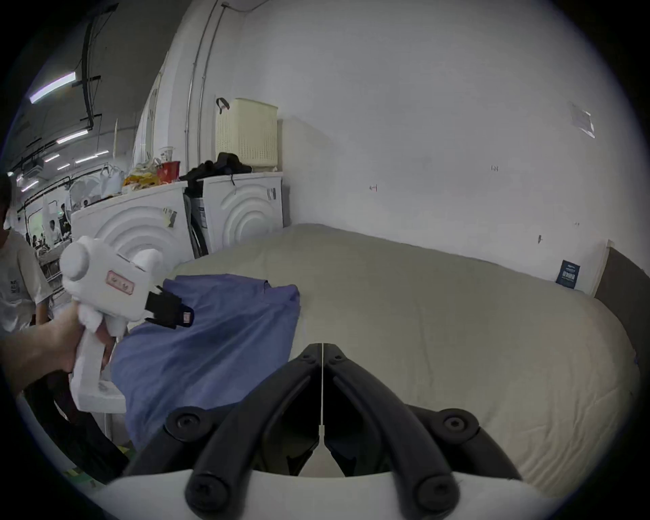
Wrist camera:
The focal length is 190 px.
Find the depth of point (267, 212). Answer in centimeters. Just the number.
115
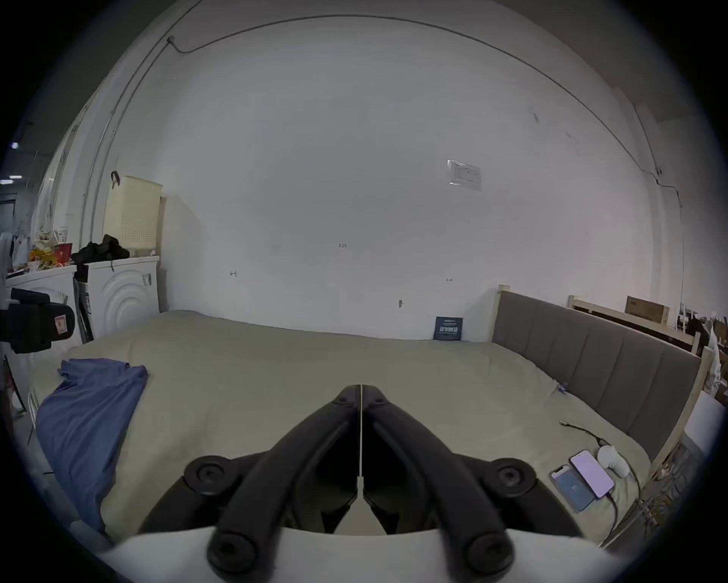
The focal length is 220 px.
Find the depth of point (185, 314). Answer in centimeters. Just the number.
102
